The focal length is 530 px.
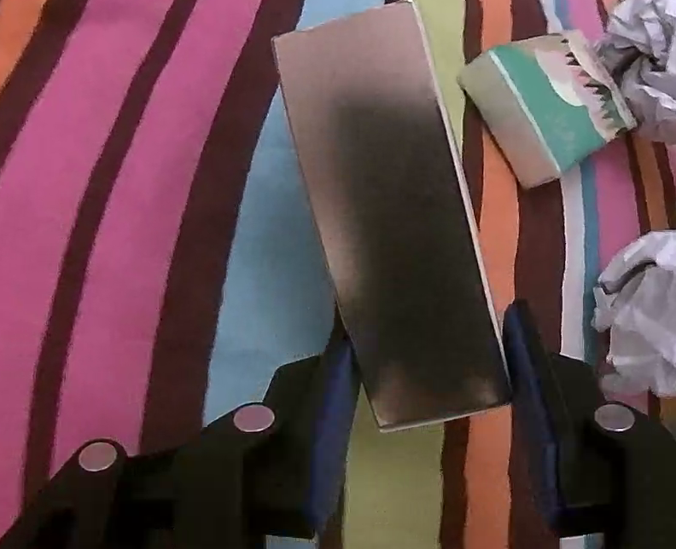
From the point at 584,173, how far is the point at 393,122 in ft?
0.453

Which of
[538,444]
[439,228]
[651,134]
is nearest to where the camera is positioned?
[538,444]

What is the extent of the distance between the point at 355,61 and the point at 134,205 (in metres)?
0.068

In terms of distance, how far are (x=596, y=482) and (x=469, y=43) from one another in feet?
0.581

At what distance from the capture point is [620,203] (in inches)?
8.07

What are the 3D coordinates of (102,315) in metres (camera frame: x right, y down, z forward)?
(-0.057, 0.011, 0.117)

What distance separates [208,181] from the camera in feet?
0.447

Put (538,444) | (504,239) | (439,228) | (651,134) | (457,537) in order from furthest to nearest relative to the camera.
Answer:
(651,134) → (504,239) → (457,537) → (439,228) → (538,444)

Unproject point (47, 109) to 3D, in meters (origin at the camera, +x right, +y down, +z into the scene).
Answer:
(-0.081, -0.040, 0.121)

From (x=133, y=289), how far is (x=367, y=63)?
7.6 cm

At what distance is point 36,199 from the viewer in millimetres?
116

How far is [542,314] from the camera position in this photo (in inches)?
6.71

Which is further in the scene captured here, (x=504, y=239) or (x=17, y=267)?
(x=504, y=239)

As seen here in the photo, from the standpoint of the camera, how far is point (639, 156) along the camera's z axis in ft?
0.729

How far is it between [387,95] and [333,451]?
0.066m

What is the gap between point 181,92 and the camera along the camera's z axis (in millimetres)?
138

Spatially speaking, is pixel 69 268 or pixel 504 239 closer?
pixel 69 268

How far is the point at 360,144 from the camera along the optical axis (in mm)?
98

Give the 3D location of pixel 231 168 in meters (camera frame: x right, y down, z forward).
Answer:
(-0.030, -0.028, 0.140)

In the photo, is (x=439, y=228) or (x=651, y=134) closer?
(x=439, y=228)

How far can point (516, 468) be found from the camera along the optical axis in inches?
5.92

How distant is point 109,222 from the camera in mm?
123
